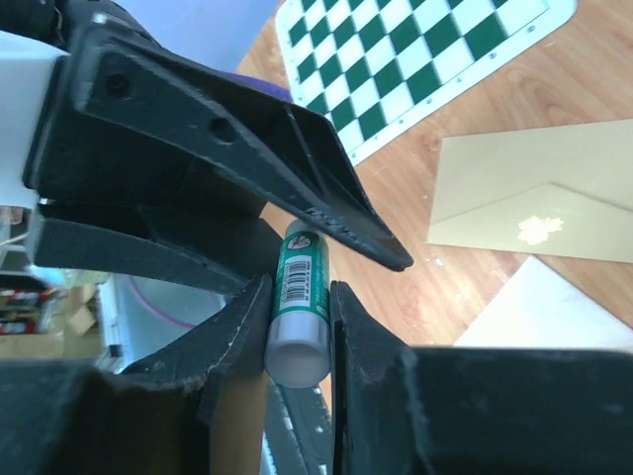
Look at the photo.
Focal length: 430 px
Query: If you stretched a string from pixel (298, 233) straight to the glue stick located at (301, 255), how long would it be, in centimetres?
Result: 1.8
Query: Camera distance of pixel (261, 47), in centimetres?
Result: 70.7
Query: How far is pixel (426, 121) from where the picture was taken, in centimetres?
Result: 45.3
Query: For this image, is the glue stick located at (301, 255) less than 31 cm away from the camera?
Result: Yes.
